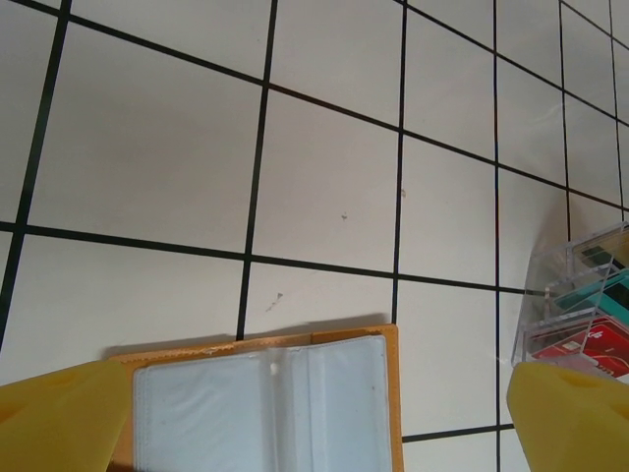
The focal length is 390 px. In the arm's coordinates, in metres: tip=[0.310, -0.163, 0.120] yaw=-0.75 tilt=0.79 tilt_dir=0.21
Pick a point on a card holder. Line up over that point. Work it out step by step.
Card holder: at (305, 408)
Where the gripper would land: (203, 340)
Offset right in the image ≈ 0.052 m
Offset up in the image ≈ -0.037 m
Image right, in the arm's axes = (cos(yaw), sin(yaw)) = (cos(-0.75), sin(-0.75)) = (0.732, -0.682)
Image up, in the arm's axes = (-sin(yaw), cos(yaw)) = (0.682, 0.732)
Move = offset right × image right + offset up × image up = 0.052 × (0.732, -0.682) + (-0.037) × (0.682, 0.732) = (0.013, -0.063) m
Target = tip + move = (0.310, -0.163) + (0.013, -0.063) = (0.323, -0.226) m
Distance to move = √(0.013² + (-0.063)²) = 0.064 m
Lined up to begin with (within 0.02 m)? 0.064 ≥ 0.02, so no
